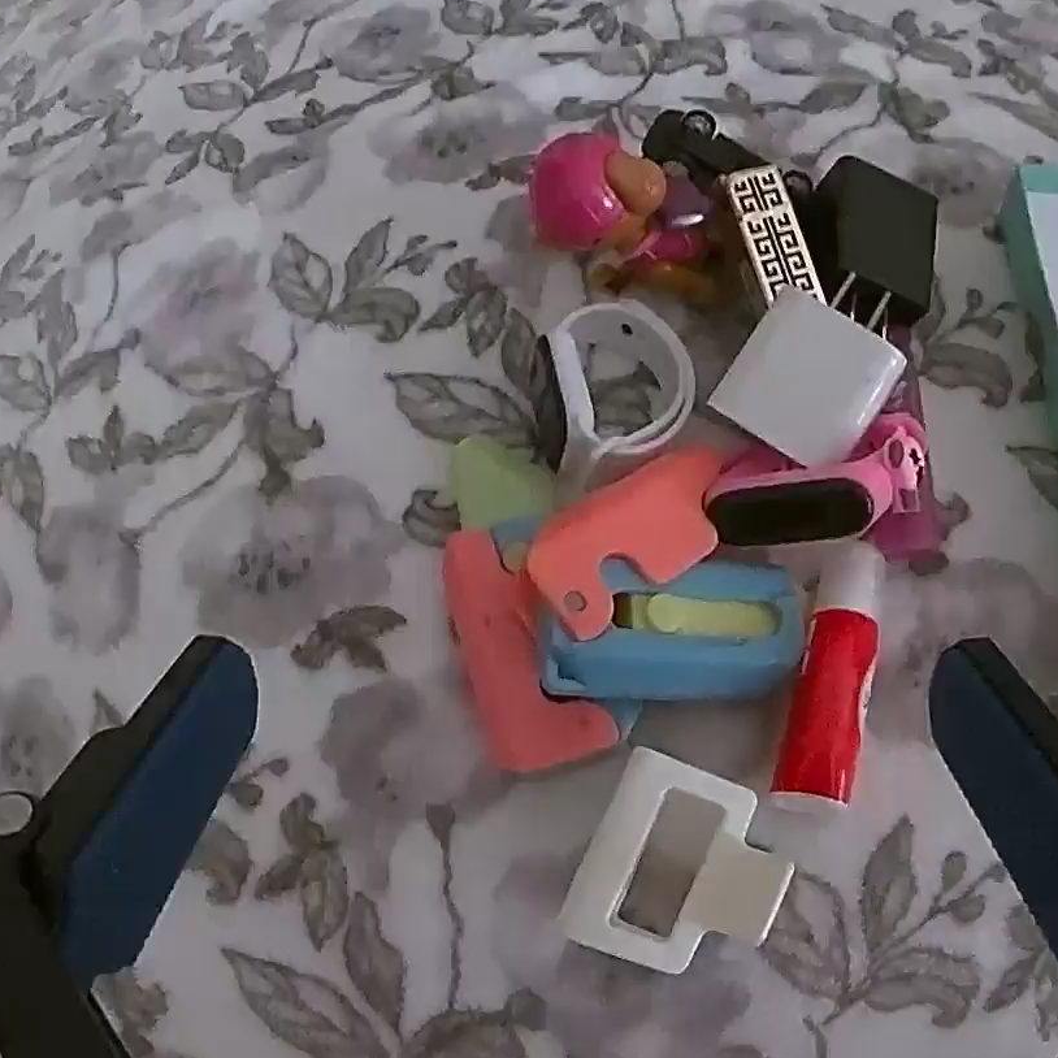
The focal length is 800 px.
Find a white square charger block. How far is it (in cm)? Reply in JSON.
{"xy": [811, 374], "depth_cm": 20.5}
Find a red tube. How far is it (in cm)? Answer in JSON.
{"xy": [825, 722], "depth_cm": 17.5}
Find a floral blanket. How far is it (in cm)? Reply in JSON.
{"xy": [125, 358], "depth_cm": 28.3}
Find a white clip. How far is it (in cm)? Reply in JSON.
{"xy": [738, 885], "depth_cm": 15.5}
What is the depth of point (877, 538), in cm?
21.5
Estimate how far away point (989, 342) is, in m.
0.254
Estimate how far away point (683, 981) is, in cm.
16.4
